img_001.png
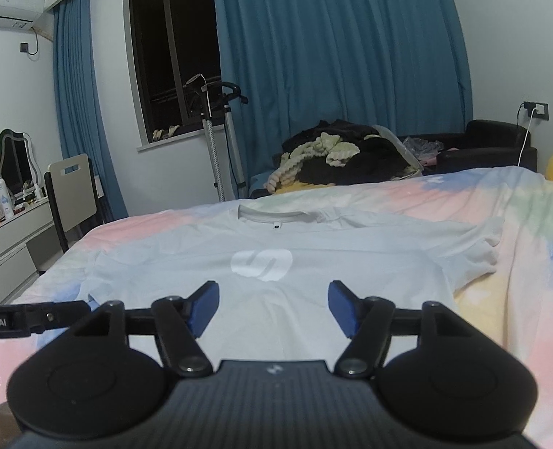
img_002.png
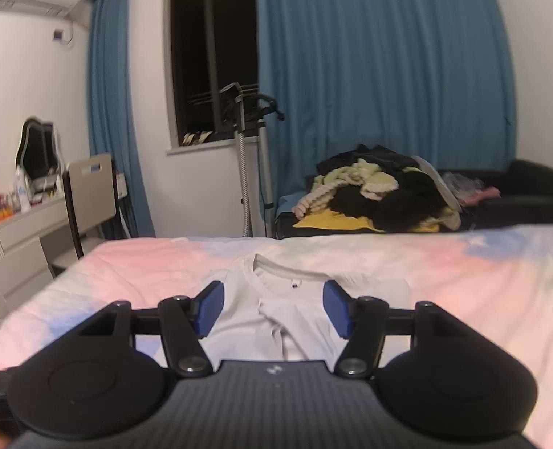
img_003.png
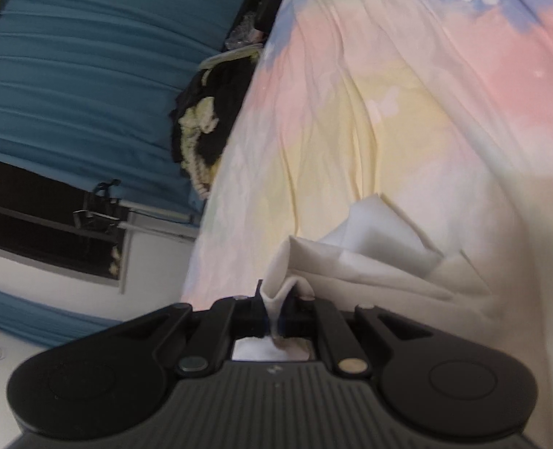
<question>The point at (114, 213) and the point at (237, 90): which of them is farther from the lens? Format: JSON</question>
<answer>{"result": "point at (114, 213)"}</answer>
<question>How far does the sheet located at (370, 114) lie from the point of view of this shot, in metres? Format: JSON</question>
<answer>{"result_m": 0.30}</answer>
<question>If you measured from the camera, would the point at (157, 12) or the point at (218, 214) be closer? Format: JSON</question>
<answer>{"result": "point at (218, 214)"}</answer>
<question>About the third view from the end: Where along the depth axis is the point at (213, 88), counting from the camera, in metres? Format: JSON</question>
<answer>{"result_m": 1.24}</answer>
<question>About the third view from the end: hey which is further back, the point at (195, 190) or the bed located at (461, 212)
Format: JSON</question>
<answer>{"result": "point at (195, 190)"}</answer>
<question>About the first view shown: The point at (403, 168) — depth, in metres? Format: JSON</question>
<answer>{"result_m": 1.20}</answer>
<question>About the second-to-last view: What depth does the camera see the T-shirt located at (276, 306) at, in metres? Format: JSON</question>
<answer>{"result_m": 0.40}</answer>
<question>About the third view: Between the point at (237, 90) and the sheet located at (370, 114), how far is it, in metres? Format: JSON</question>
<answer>{"result_m": 0.91}</answer>
